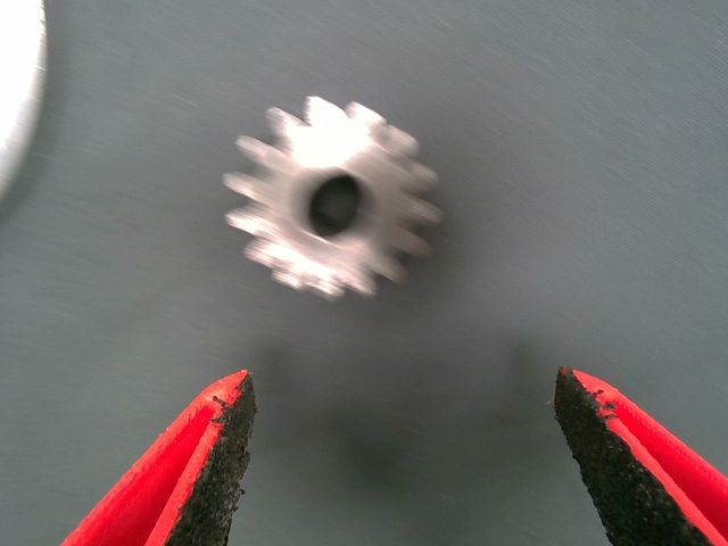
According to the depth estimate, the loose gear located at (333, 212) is 11.5 cm from the camera.
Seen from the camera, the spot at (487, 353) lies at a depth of 13.7 cm.
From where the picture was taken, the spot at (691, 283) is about 13.3 cm away.
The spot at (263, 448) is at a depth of 14.5 cm.
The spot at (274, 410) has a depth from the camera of 14.0 cm.
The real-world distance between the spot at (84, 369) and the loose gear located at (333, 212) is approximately 9.0 cm.
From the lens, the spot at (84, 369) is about 13.1 cm away.
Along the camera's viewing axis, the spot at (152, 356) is 13.1 cm out.
